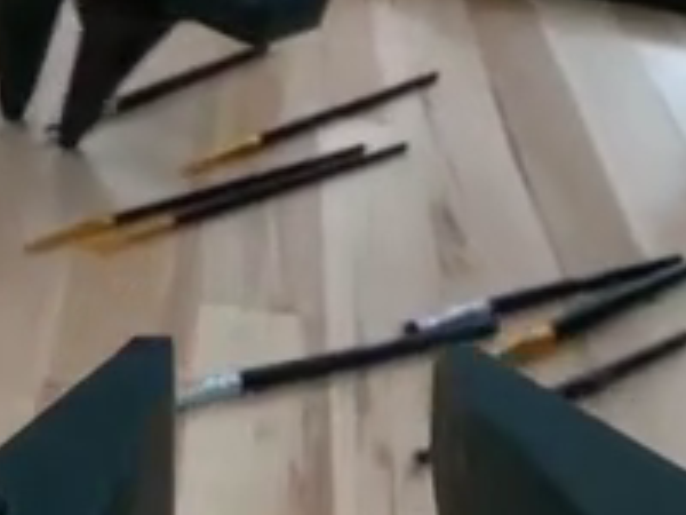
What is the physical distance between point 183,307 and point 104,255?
0.122 ft

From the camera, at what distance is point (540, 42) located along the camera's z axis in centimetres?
63.4

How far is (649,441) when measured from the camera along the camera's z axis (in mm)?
379

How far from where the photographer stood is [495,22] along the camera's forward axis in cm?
64.5

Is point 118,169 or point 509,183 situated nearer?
point 118,169

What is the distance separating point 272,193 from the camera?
17.66 inches

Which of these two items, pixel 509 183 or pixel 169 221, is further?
pixel 509 183

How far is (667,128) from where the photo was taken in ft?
1.891

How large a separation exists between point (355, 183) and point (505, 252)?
68mm

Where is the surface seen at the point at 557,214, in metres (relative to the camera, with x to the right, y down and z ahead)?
(0.089, -0.019, 0.485)

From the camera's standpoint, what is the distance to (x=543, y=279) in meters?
0.444

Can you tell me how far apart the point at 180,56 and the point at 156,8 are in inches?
5.86

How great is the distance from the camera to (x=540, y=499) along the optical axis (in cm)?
8.2

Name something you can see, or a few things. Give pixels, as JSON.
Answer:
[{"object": "brushes", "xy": [457, 321]}]

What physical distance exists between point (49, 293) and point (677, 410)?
0.712 ft

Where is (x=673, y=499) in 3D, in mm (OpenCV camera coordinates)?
(21, 16, 76)

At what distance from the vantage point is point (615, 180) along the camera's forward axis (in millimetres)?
523
